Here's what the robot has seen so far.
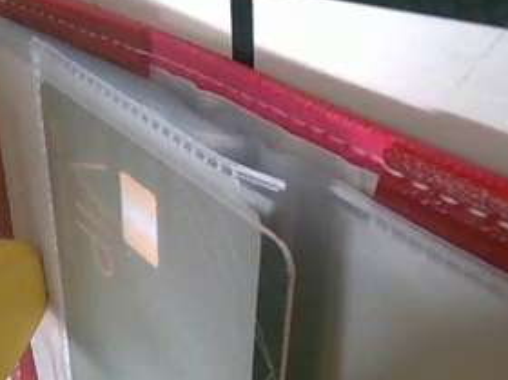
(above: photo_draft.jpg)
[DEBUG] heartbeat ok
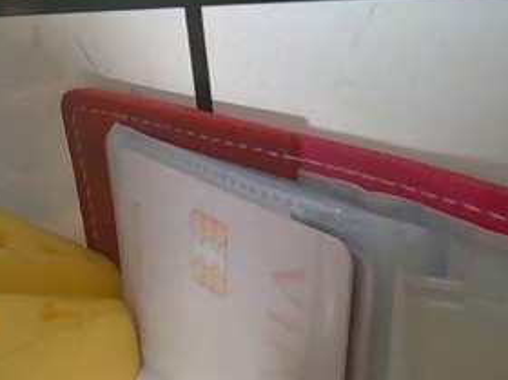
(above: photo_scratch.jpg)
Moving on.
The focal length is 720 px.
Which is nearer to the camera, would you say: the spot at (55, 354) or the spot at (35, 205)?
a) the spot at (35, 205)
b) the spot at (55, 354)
b
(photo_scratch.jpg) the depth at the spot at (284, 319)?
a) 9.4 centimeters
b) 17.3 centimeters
a
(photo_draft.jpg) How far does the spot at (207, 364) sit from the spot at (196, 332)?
0.5 centimeters
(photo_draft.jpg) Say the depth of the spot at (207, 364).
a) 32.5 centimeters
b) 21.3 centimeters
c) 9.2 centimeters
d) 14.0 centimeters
c
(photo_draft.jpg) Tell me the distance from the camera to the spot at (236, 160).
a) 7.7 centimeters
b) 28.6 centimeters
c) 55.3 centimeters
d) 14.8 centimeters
a
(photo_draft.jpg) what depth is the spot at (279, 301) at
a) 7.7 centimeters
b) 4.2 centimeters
a
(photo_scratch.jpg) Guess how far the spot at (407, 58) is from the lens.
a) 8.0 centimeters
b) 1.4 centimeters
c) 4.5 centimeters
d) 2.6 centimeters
a
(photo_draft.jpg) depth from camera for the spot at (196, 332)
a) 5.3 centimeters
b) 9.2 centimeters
b
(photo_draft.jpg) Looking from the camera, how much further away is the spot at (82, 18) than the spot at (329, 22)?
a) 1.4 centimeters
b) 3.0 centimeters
b
